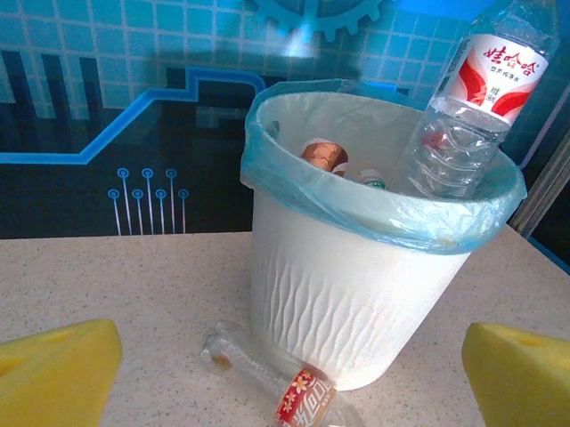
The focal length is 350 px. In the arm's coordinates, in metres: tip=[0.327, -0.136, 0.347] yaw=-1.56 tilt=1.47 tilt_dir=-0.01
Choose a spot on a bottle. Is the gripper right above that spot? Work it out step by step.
Bottle: pixel (509, 44)
Going straight down, the gripper lands: below the picture
Gap right in the picture ≈ 0.138 m
Gap up in the picture ≈ 0.199 m
Picture right, in the arm's axes = (cos(yaw), sin(yaw)) = (cos(-1.56), sin(-1.56)) = (0.011, -1.000)
Picture up, in the arm's axes = (-sin(yaw), cos(yaw)) = (1.000, 0.011)
Move = gap right × picture right + gap up × picture up = 0.138 × (0.011, -1.000) + 0.199 × (1.000, 0.011) = (0.201, -0.136) m
New position = tip + move = (0.327, -0.136) + (0.201, -0.136) = (0.528, -0.272) m
Distance to move = √(0.201² + (-0.136)²) = 0.243 m
Lined up (within 0.02 m)? 0.243 ≥ 0.02, so no
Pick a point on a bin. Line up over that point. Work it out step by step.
Bin: pixel (354, 260)
Going straight down, the gripper lands: below the picture
Gap right in the picture ≈ 0.072 m
Gap up in the picture ≈ 0.159 m
Picture right, in the arm's axes = (cos(yaw), sin(yaw)) = (cos(-1.56), sin(-1.56)) = (0.011, -1.000)
Picture up, in the arm's axes = (-sin(yaw), cos(yaw)) = (1.000, 0.011)
Move = gap right × picture right + gap up × picture up = 0.072 × (0.011, -1.000) + 0.159 × (1.000, 0.011) = (0.160, -0.070) m
New position = tip + move = (0.327, -0.136) + (0.160, -0.070) = (0.487, -0.206) m
Distance to move = √(0.160² + (-0.070)²) = 0.175 m
Lined up to begin with (within 0.02 m)? 0.175 ≥ 0.02, so no
